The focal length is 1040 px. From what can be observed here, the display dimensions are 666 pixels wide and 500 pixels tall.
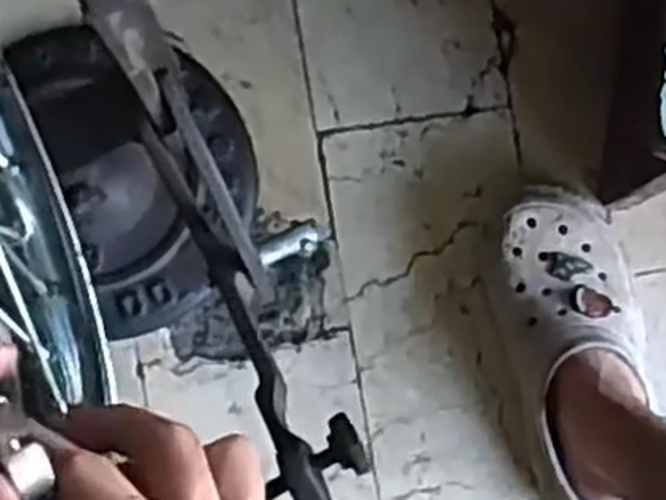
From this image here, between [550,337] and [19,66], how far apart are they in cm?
42.0

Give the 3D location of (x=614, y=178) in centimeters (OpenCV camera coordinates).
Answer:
(21.4, -5.5, 77.4)

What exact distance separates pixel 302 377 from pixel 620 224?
0.27m

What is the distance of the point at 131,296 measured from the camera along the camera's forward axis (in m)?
0.77

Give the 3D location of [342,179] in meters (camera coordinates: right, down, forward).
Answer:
(0.008, -0.052, 0.784)

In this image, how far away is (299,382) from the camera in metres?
0.77

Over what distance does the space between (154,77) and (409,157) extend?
298 mm

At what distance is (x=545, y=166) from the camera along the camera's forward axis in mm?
780

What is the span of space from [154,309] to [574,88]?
1.161 feet

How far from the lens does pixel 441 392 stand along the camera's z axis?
0.76m

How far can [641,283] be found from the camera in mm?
774

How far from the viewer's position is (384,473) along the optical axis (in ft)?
2.49

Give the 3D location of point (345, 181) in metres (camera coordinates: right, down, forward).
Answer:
(0.010, -0.051, 0.784)

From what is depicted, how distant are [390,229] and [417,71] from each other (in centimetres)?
12.2

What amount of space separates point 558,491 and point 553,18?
1.168 feet

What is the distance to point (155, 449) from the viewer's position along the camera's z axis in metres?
0.37

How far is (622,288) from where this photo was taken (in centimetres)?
72.7

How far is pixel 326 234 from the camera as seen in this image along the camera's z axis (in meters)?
0.78
